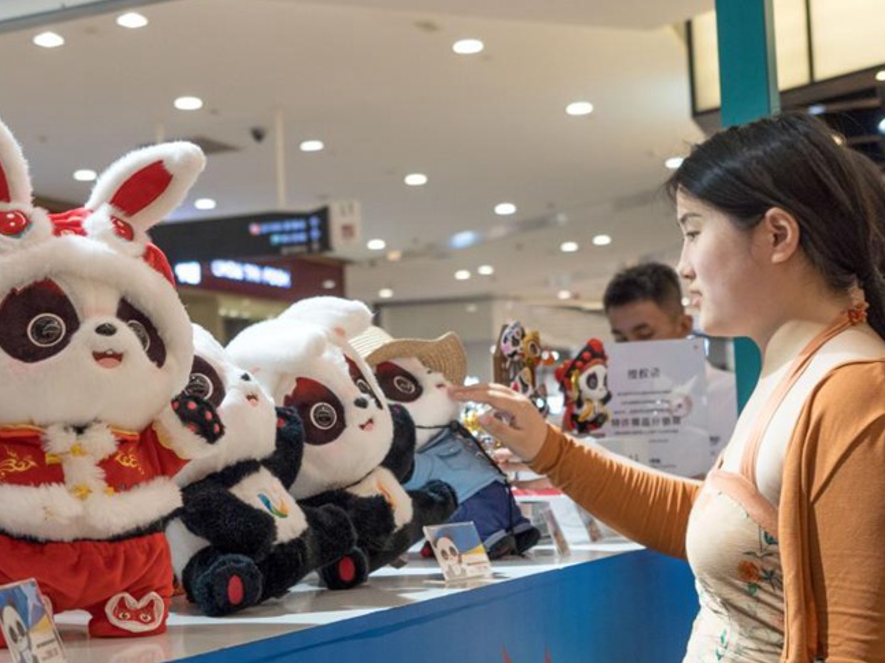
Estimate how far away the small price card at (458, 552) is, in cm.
165.0
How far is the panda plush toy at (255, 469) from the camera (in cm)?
145.4
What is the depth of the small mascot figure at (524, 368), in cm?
243.2
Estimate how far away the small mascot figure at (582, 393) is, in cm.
256.1
